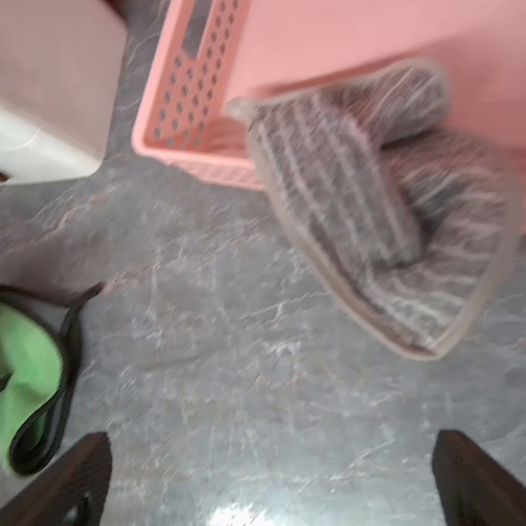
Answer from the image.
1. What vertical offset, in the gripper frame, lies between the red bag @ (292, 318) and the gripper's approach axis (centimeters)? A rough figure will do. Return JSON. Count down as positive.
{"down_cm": null}
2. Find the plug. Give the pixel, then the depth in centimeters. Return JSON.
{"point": null, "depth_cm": null}
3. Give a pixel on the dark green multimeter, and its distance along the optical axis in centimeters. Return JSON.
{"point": null, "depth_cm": null}
4. Would moving the gripper 7.3 centimetres in its pointing direction leave it still before the grey striped cloth @ (382, 203)? Return JSON.
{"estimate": true}
